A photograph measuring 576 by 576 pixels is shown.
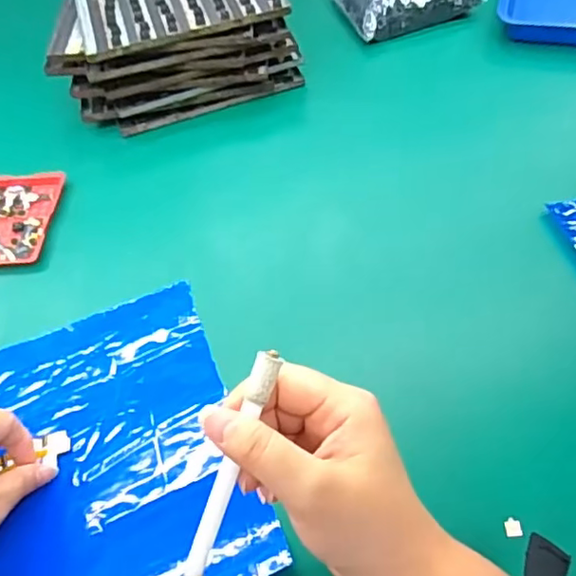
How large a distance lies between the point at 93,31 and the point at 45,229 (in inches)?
7.30

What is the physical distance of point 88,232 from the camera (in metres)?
0.49

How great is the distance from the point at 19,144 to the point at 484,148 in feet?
1.49

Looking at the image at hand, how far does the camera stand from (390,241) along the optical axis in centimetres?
45.9

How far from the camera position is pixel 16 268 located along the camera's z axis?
1.576 ft

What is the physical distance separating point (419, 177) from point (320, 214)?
4.04 inches

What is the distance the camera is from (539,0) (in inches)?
24.29

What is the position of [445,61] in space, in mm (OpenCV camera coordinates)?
(158, -224, 589)

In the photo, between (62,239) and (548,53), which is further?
(548,53)

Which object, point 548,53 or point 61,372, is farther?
point 548,53

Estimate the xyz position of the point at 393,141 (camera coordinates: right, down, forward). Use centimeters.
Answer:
(10.0, -13.6, 55.1)

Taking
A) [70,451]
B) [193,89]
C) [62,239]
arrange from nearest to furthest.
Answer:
[70,451], [62,239], [193,89]

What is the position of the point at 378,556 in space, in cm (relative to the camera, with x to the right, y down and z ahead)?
(3.6, 10.8, 22.2)

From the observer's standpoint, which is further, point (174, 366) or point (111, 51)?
point (111, 51)

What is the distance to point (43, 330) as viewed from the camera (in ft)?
1.45

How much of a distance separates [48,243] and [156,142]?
0.458 feet

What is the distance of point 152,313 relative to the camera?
433 mm

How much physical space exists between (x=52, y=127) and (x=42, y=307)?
0.26m

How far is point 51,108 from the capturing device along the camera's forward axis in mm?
684

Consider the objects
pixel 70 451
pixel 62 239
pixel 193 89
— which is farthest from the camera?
pixel 193 89

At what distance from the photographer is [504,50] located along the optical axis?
0.58 meters

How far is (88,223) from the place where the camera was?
0.50 meters

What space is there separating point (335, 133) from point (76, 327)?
29.6cm
